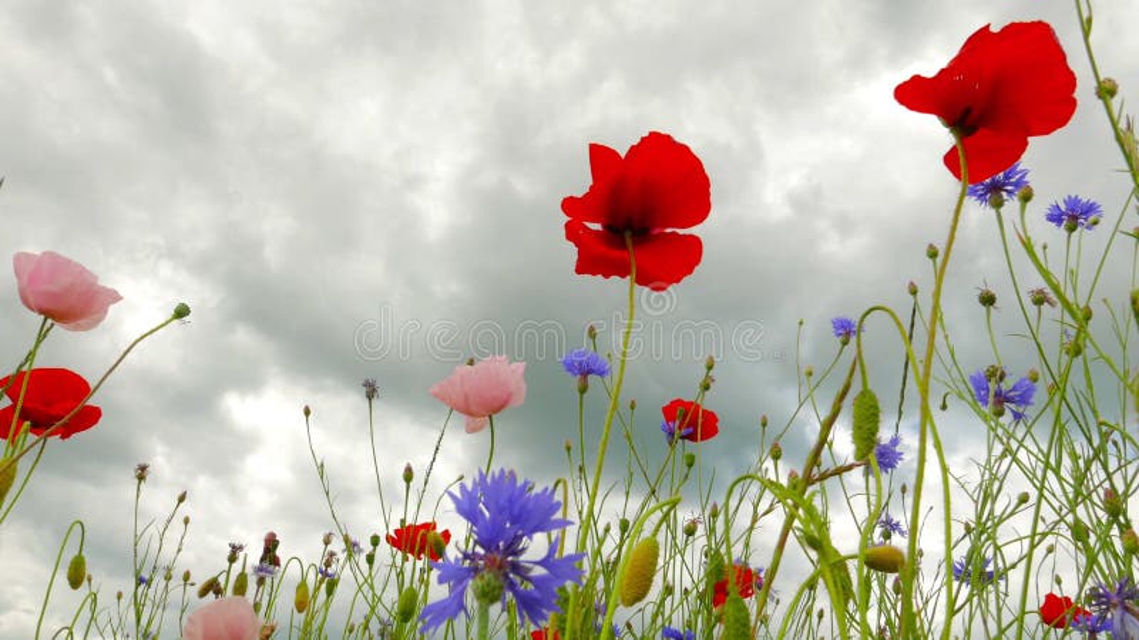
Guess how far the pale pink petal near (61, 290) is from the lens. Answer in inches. 17.2 in.
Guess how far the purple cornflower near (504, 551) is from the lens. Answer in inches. 11.0 in.
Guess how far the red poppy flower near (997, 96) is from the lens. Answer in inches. 14.1 in.
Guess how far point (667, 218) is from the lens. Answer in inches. 16.5 in.
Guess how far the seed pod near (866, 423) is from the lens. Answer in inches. 12.3 in.
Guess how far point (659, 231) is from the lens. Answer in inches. 16.8 in.
